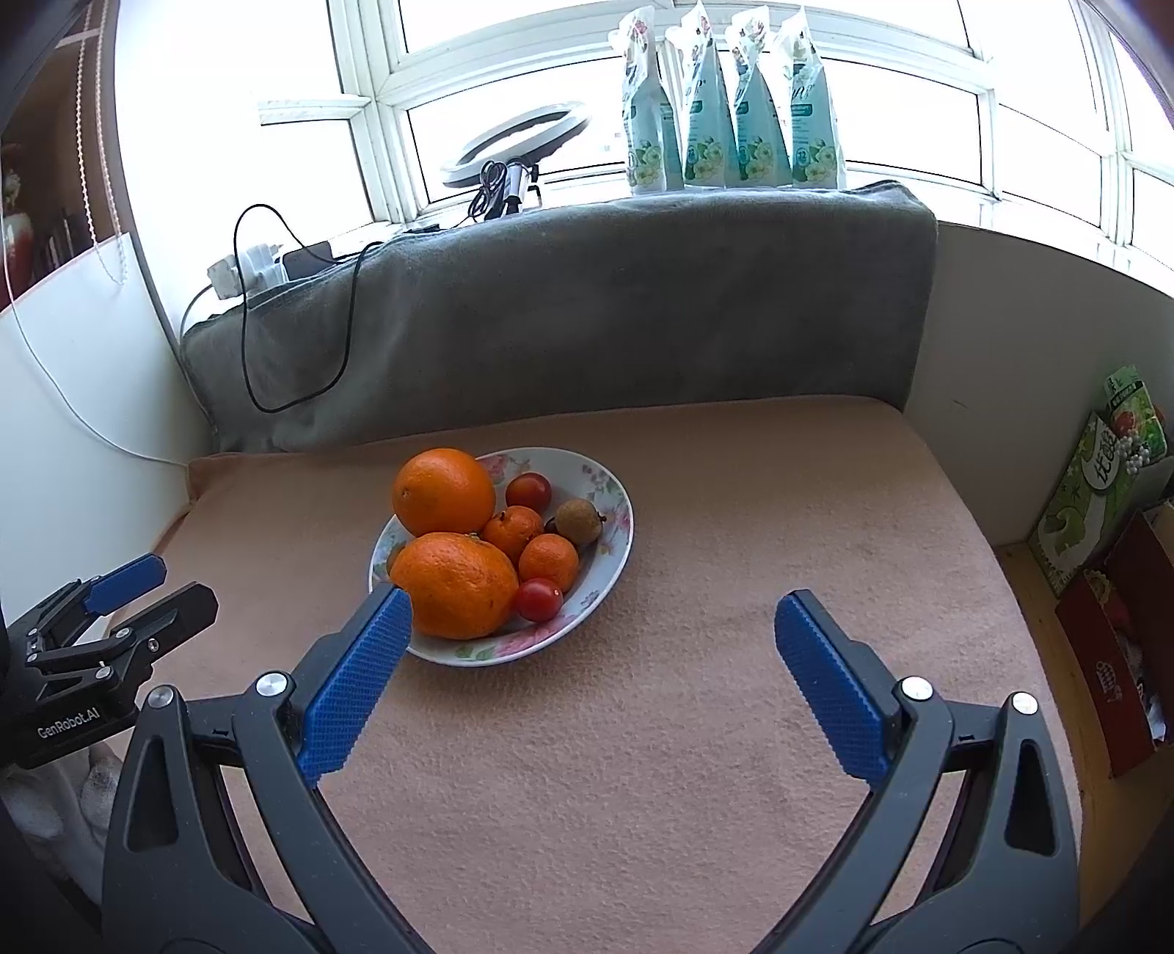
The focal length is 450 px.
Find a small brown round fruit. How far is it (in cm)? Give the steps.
Location: (577, 521)
Opposite edges: (561, 505), (596, 539)
Span in the image = √((596 - 561)² + (539 - 505)²) = 49 px
True span ≈ 2.9 cm
Depth = focal length · true span / span in the image = 450 · 2.9 / 49 = 26.6 cm
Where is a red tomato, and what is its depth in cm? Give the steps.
Location: (540, 601)
Opposite edges: (518, 590), (558, 610)
Span in the image = √((558 - 518)² + (610 - 590)²) = 45 px
True span ≈ 2.4 cm
Depth = focal length · true span / span in the image = 450 · 2.4 / 45 = 24.0 cm
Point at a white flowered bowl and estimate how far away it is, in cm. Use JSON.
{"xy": [572, 475], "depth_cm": 32.1}
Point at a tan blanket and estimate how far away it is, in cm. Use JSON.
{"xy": [642, 783], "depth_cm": 17.0}
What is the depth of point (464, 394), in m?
0.375
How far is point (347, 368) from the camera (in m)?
0.378
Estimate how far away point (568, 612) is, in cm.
23.2
